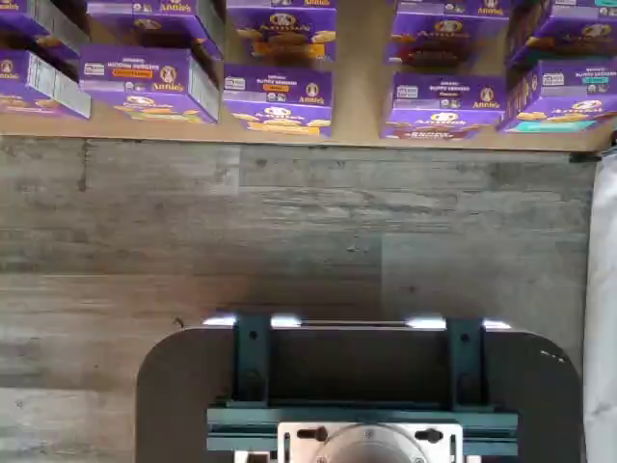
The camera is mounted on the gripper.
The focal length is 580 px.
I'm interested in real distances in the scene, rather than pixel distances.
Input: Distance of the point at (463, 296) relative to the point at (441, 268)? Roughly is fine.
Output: About 6 cm
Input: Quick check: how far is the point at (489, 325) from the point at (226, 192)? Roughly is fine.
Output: About 51 cm
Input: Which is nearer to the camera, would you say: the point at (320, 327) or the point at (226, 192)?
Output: The point at (320, 327)
